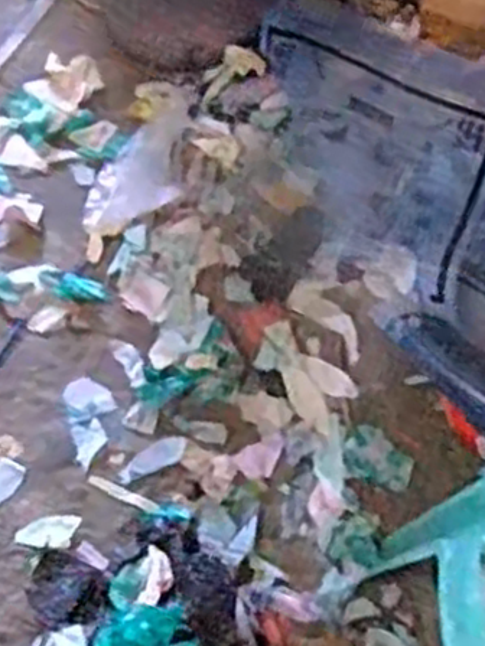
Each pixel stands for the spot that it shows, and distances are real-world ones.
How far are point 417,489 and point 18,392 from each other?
51.4 cm

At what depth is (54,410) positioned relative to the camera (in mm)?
1267

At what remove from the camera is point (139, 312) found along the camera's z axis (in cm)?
132.2

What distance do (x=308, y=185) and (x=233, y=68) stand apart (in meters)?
0.203

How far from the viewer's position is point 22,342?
1305 mm

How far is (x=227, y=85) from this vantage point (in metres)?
1.438

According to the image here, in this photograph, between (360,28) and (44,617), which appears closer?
(44,617)

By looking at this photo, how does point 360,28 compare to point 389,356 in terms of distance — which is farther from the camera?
point 360,28

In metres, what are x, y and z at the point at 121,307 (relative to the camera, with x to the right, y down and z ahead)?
(-0.161, -0.020, 1.328)

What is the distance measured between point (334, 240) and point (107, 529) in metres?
0.492

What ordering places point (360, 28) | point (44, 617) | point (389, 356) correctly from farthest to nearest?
point (360, 28) > point (389, 356) > point (44, 617)

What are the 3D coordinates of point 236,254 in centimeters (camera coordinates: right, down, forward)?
(-1.0, -9.4, 137.9)

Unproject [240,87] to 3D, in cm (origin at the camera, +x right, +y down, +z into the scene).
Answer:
(-0.4, -33.6, 143.4)

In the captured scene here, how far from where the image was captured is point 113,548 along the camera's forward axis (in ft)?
3.862

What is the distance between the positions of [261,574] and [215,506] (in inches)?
3.82

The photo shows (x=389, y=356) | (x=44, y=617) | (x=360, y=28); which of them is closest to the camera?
(x=44, y=617)

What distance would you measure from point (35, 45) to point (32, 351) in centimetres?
50.0

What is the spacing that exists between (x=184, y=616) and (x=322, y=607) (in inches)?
7.38

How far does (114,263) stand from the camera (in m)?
1.349

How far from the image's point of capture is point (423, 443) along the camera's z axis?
4.141 feet

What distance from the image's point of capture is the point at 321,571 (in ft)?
3.950

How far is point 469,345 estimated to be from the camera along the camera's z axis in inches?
50.38
